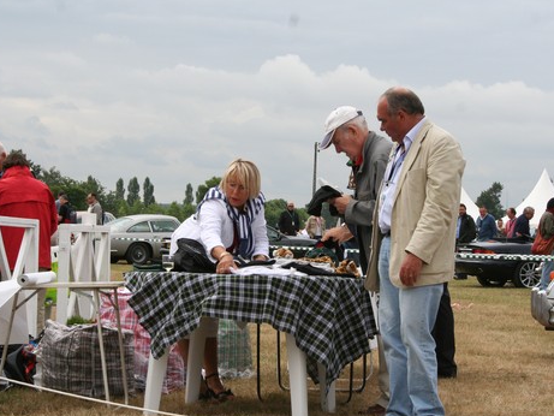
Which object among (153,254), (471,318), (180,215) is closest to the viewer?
(471,318)

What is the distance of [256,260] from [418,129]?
1.41m

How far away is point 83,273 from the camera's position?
9.87 m

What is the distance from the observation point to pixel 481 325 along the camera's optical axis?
1313 cm

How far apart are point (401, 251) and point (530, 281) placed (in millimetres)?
16766

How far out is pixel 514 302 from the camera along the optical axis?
17.4m

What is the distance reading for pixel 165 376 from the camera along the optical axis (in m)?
6.87

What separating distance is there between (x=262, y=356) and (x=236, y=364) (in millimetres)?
1329

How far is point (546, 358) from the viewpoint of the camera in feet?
32.5

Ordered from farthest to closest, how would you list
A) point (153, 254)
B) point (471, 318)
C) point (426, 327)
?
point (153, 254)
point (471, 318)
point (426, 327)

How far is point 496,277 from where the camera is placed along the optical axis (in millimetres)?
21945

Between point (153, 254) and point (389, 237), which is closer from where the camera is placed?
point (389, 237)

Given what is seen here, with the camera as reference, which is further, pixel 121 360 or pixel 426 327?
pixel 121 360

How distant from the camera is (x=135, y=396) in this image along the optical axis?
282 inches

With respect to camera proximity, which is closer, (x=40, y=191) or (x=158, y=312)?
(x=158, y=312)

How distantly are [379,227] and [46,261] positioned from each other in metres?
4.11

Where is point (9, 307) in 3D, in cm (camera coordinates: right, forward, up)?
(-179, 713, -66)

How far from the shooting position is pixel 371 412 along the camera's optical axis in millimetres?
6658

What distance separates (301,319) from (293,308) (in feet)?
0.34

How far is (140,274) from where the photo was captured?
6155mm

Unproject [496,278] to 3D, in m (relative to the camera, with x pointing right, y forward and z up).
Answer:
(4.55, 22.02, -1.45)

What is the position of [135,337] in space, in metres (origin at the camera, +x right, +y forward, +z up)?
(-1.02, 7.70, -0.93)

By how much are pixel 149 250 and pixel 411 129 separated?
24737 mm
